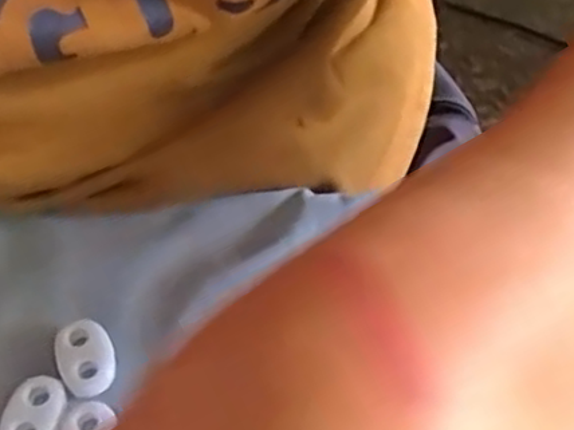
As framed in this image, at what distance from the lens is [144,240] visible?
0.246 meters

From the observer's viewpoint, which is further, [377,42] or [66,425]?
[377,42]

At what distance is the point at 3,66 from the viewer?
188 mm

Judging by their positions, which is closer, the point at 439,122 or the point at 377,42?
the point at 377,42

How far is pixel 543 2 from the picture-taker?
1.136m

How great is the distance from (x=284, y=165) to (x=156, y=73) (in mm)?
58

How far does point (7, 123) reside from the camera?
210mm

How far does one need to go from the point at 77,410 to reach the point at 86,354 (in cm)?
1.6

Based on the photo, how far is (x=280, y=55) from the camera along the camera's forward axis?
26.2cm

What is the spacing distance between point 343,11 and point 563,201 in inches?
6.82

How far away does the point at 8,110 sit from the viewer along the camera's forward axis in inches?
8.10

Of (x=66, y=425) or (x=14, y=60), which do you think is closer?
(x=14, y=60)

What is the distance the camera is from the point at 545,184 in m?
0.116

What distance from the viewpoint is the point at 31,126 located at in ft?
0.701

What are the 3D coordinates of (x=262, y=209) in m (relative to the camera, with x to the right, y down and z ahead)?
(-0.008, -0.002, 0.253)

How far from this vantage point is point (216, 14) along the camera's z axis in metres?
0.209

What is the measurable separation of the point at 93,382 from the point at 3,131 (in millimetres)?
71

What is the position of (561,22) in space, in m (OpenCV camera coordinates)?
(0.387, -0.273, 1.117)

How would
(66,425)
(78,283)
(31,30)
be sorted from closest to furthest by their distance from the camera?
(31,30) → (66,425) → (78,283)

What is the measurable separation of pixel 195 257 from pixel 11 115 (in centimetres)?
6.8

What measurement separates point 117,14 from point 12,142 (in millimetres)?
48

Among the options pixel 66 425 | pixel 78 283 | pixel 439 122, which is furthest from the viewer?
pixel 439 122

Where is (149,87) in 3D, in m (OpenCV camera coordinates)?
(-0.039, -0.036, 0.226)
